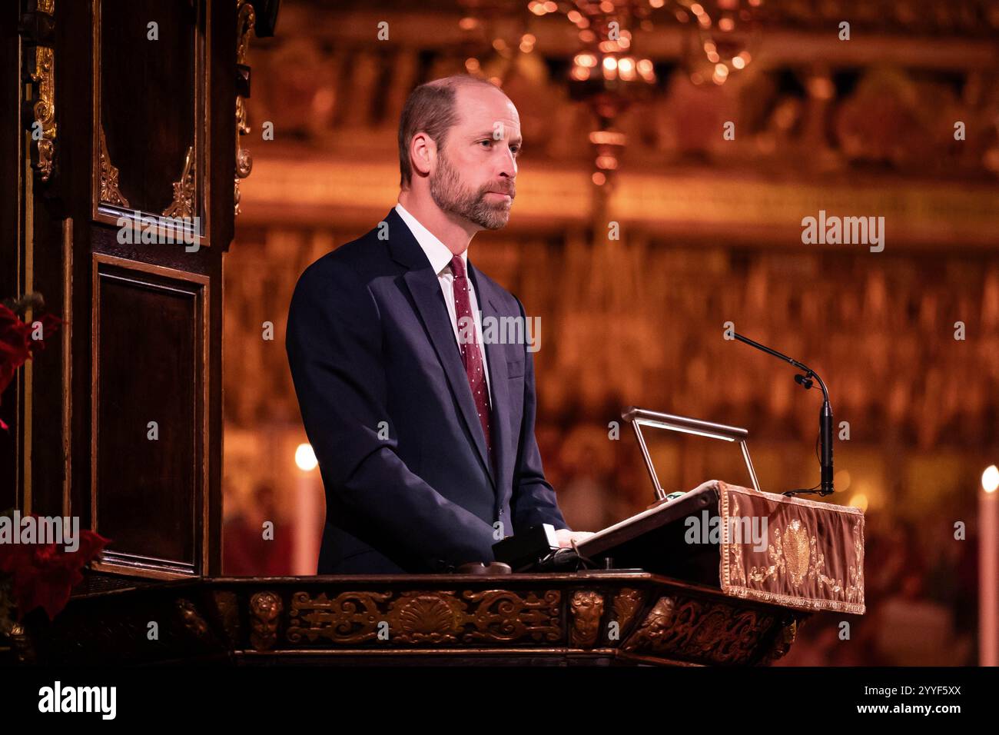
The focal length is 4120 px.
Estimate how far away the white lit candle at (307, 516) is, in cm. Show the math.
Edge pixels: (307, 443), (304, 574)
Real size ≈ 39.9 cm
Size in pixels = sqrt((307 - 304)^2 + (574 - 443)^2) = 131 px
Depth = focal length * real size / size in pixels = 4120 * 39.9 / 131 = 1254.9 cm
